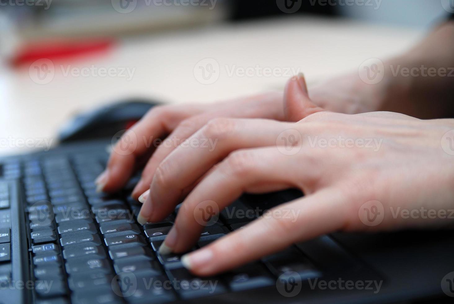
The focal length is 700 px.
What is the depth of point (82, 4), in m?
0.77
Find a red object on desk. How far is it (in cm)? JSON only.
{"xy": [60, 50], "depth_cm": 67.6}
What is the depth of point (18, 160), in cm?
40.5
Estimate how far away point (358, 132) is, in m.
0.30
